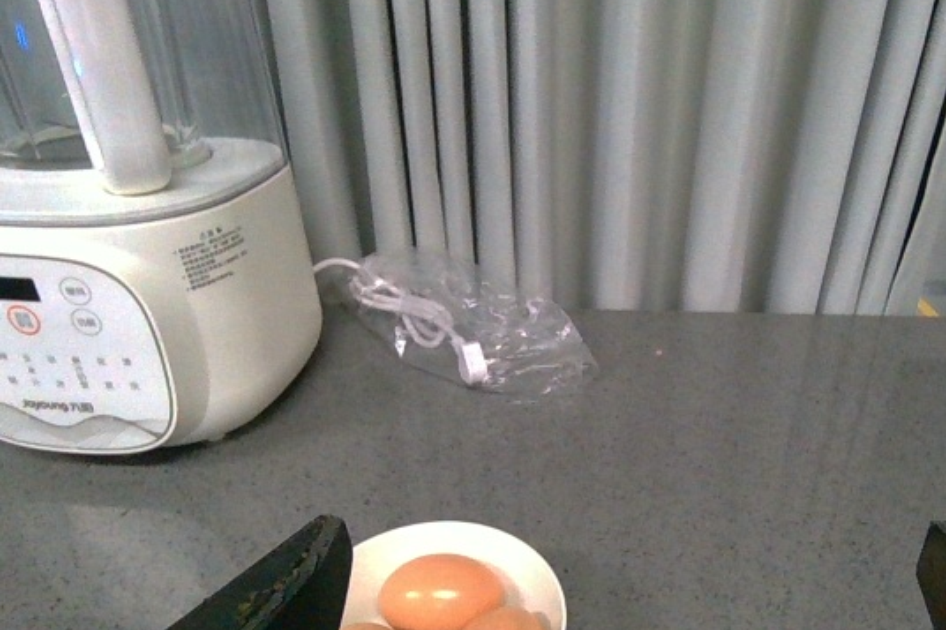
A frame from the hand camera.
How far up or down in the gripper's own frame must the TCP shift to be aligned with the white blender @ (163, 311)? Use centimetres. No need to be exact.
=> down 10
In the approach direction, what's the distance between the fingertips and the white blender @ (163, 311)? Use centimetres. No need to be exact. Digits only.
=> 29
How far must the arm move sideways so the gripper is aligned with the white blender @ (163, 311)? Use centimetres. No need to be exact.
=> left 24
